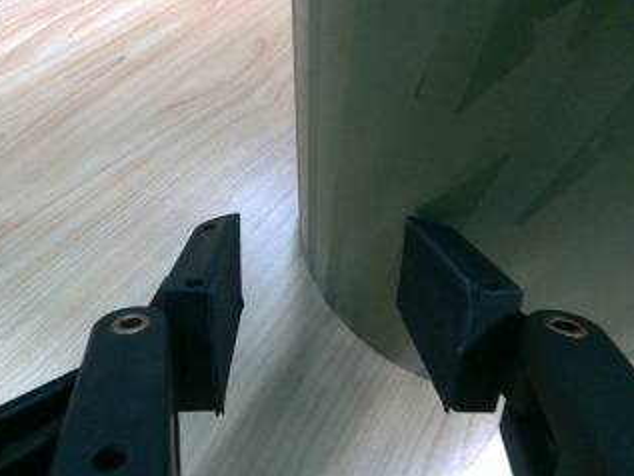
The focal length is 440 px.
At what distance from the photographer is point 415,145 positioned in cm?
10.7

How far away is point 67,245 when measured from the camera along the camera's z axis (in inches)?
7.78

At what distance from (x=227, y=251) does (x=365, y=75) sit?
0.05 meters

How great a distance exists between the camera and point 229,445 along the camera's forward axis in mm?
160

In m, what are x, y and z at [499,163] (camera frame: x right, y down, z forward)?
(0.040, -0.017, 0.099)

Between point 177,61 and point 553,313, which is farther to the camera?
point 177,61

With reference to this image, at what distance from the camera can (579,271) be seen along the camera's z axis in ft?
0.30

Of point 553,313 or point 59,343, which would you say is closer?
point 553,313

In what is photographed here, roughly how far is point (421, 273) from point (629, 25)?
0.178 ft

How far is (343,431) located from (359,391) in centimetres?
1.7

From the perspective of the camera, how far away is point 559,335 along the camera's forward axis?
6.9 cm

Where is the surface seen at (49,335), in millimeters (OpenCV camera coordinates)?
(-113, 41, 174)

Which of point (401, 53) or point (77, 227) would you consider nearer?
point (401, 53)

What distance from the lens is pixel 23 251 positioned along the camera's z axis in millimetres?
193

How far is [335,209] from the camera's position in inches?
5.88

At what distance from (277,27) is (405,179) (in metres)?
0.26

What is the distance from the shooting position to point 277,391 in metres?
0.17
